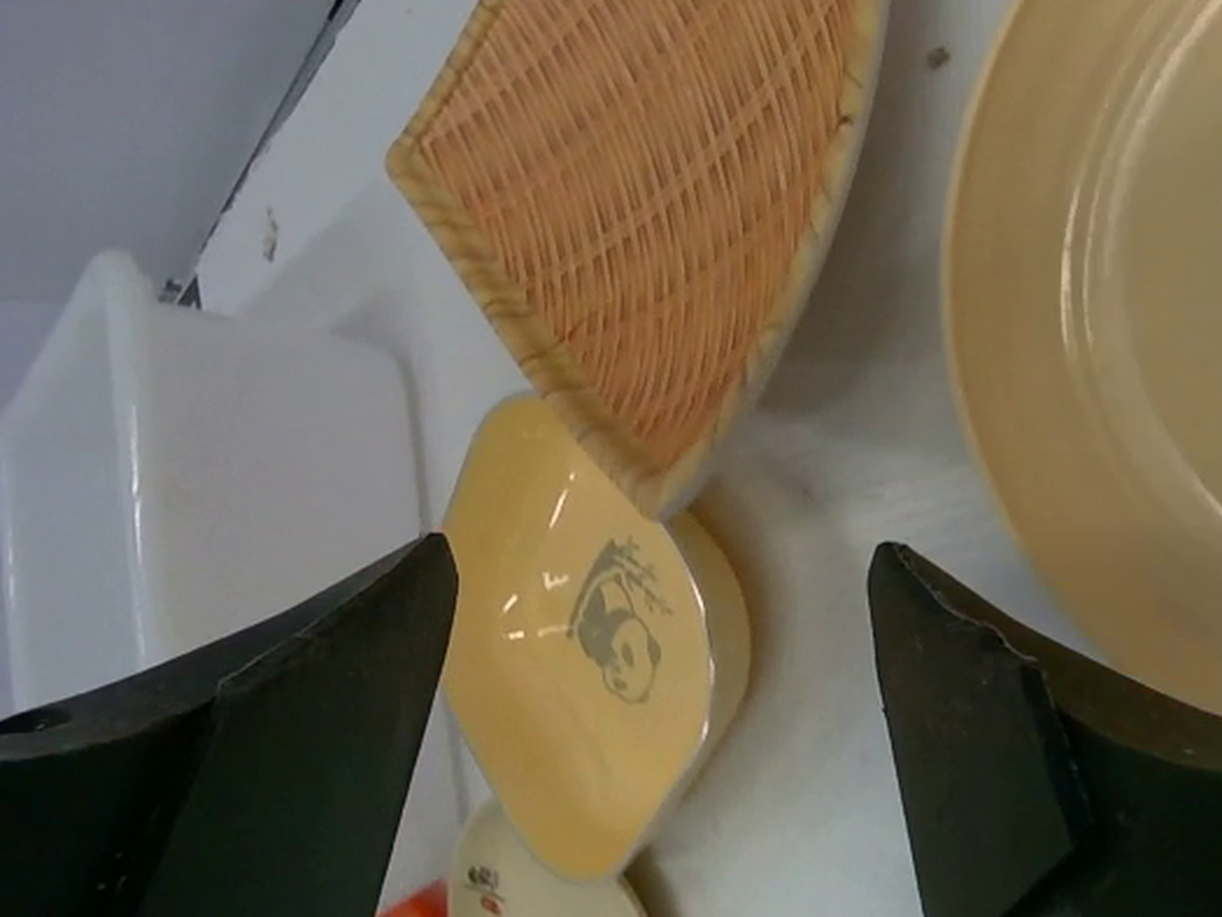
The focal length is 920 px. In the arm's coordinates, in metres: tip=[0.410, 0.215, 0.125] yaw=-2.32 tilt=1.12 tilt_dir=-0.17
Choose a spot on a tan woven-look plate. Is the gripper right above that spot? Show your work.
Tan woven-look plate: pixel (629, 150)
Spot straight below the gripper: (999, 528)
Error right in the image ≈ -0.122 m
Error up in the image ≈ 0.113 m
Image right, in the arm's axes = (cos(yaw), sin(yaw)) = (cos(-2.32), sin(-2.32)) = (-0.681, -0.732)
Image up, in the arm's axes = (-sin(yaw), cos(yaw)) = (0.732, -0.681)
Move = error right × image right + error up × image up = -0.122 × (-0.681, -0.732) + 0.113 × (0.732, -0.681) = (0.166, 0.012) m
Goal = tip + move = (0.410, 0.215) + (0.166, 0.012) = (0.576, 0.227) m
Distance to move = √(0.166² + 0.012²) = 0.166 m
Lined up (within 0.02 m)? 0.166 ≥ 0.02, so no
